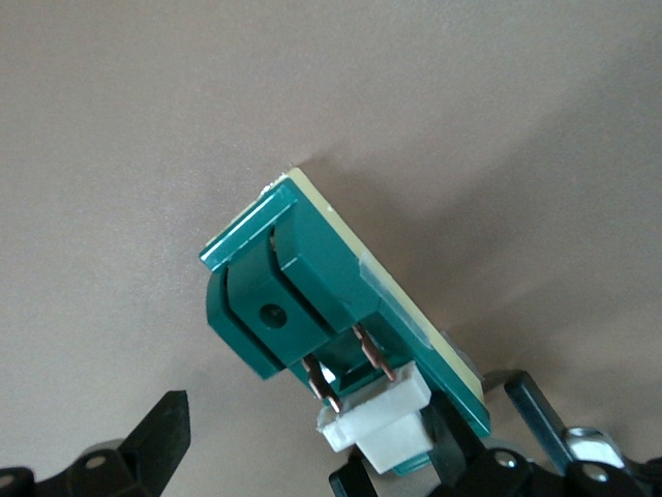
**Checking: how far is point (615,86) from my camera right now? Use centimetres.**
About 12.5 centimetres.

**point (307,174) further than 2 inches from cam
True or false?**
True.

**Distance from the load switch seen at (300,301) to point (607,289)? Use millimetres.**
About 116 millimetres.

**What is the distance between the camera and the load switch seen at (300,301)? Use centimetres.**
About 11.8 centimetres.

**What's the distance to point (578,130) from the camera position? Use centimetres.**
About 13.1 centimetres.

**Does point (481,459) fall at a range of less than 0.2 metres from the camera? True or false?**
True.

